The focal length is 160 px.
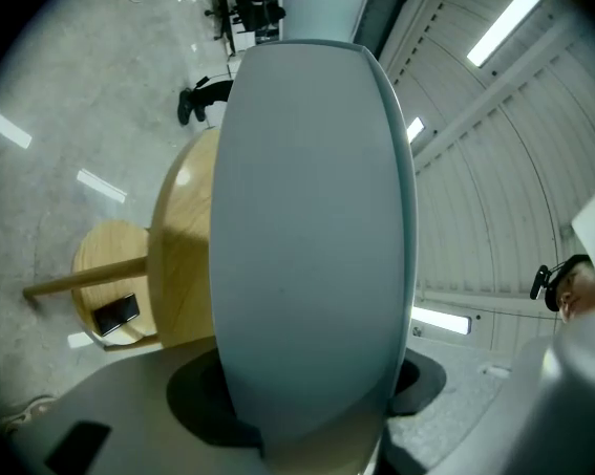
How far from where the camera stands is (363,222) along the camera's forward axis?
0.065 meters

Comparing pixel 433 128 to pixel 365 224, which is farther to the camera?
pixel 433 128

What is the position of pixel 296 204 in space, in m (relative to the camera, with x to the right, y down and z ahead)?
(-0.001, -0.014, 0.066)

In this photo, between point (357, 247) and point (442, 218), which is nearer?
point (357, 247)

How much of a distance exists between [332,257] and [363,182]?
1.43 inches

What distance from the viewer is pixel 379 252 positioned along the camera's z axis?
64mm

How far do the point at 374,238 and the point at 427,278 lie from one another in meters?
2.898

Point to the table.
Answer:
[182, 262]

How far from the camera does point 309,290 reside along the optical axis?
6.3cm

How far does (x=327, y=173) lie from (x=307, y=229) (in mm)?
26

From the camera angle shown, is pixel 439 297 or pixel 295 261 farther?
pixel 439 297

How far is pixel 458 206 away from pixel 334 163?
2486 millimetres

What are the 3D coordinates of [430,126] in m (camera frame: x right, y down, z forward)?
(1.933, -1.725, 1.662)

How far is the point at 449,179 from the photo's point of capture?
1.537m

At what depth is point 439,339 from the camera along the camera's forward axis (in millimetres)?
1627

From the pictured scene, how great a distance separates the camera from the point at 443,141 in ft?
4.580

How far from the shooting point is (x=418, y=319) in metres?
1.799

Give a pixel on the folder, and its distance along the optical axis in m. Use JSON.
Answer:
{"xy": [312, 241], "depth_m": 0.065}

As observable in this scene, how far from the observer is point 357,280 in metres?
0.063
